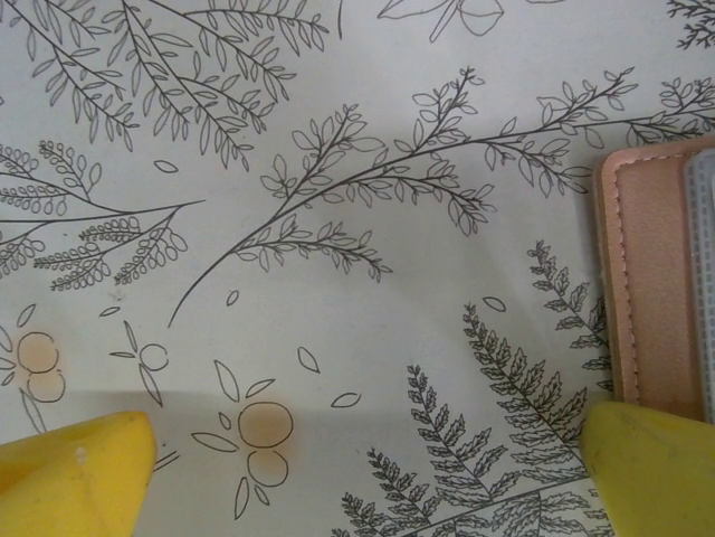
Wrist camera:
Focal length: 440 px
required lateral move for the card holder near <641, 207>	right
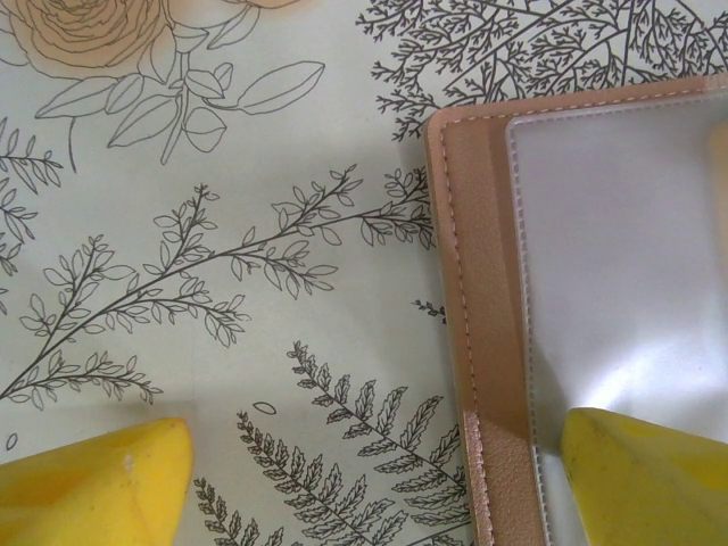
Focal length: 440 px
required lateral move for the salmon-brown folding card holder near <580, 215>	right
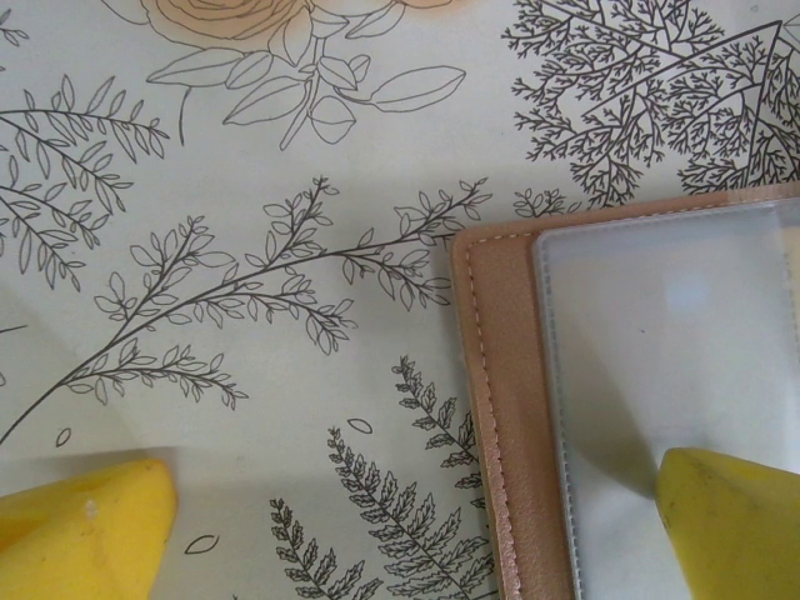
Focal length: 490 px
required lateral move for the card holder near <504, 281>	right
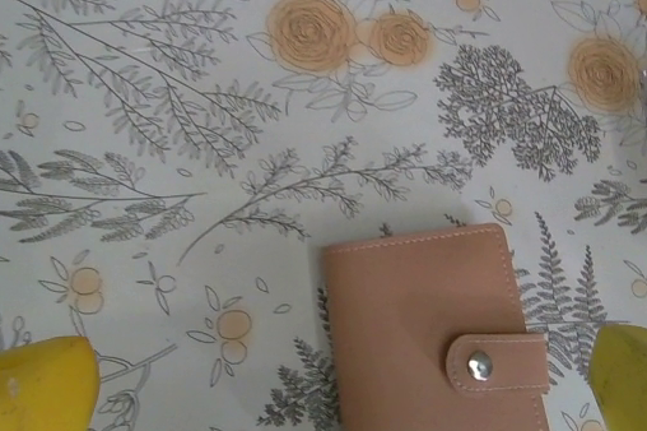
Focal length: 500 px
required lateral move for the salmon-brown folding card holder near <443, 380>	right
